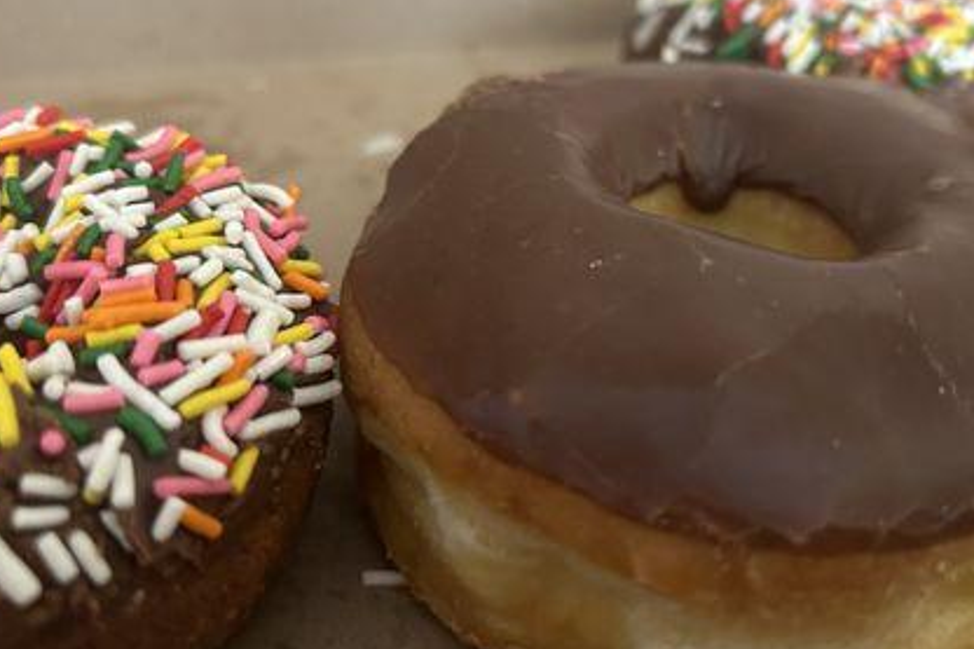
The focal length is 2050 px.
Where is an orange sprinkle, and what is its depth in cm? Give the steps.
Position in the image: (129, 315)
Edges: (83, 319), (183, 308)
Size in pixels = √((183 - 83)² + (319 - 308)²) = 101 px
Real size ≈ 1.1 cm
Distance from the camera = focal length × real size / size in pixels = 2050 × 1.1 / 101 = 22.3 cm
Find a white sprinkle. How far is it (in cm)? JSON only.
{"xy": [1, 561], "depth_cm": 20.5}
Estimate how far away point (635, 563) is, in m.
0.218
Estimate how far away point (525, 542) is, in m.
0.227
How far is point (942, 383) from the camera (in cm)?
22.3
